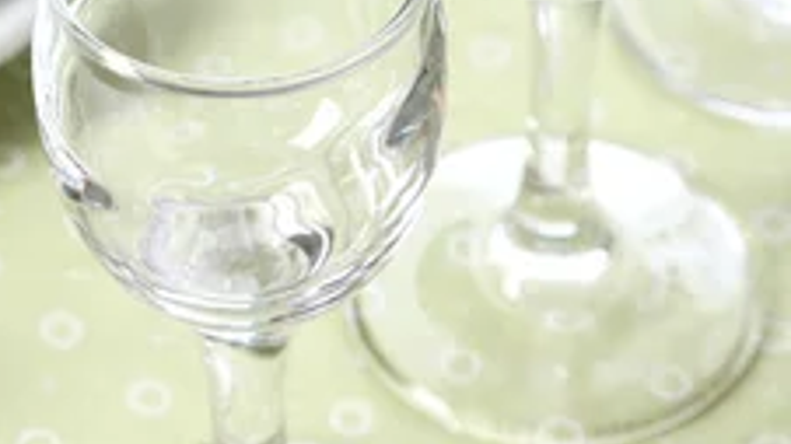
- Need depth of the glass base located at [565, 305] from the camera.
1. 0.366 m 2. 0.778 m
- 2
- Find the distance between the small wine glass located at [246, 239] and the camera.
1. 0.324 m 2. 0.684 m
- 2
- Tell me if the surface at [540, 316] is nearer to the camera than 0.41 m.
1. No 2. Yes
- 1
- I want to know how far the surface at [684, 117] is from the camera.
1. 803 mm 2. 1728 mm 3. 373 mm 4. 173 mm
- 1
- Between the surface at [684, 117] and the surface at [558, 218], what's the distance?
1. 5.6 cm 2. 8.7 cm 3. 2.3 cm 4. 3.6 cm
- 4
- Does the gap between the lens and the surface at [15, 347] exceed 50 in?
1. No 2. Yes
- 1
